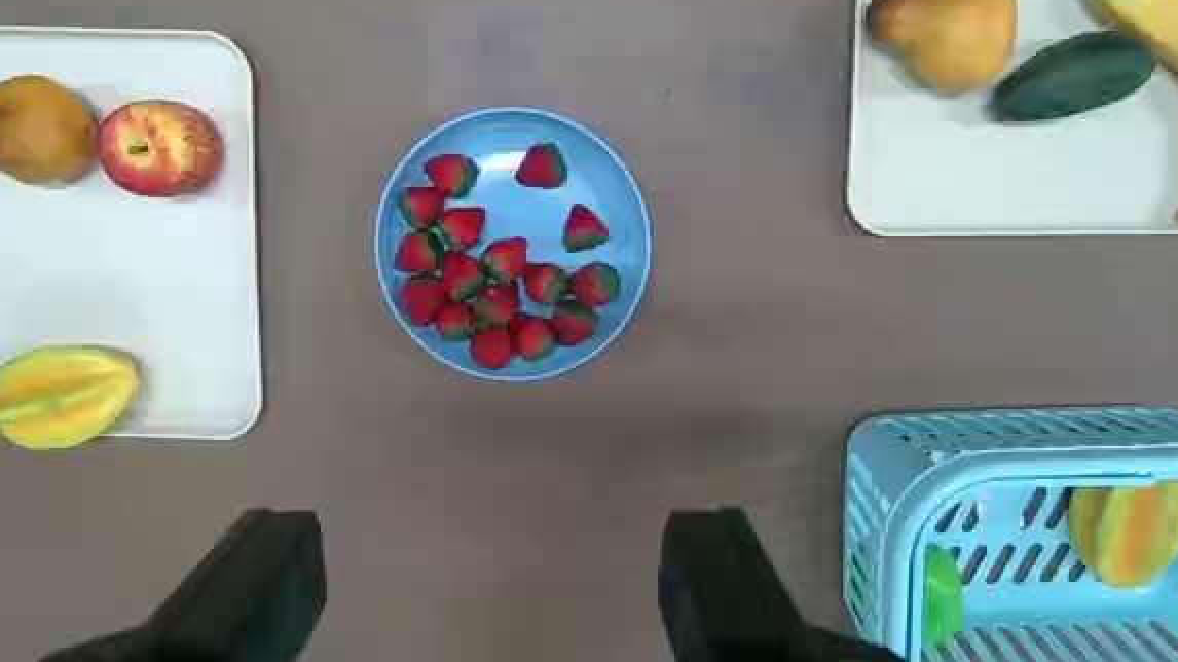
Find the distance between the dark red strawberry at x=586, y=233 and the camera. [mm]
576 mm

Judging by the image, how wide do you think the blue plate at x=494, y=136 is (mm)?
199 mm

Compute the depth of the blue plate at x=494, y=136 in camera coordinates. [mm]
574 mm

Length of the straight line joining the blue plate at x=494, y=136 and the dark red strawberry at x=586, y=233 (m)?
0.096 m

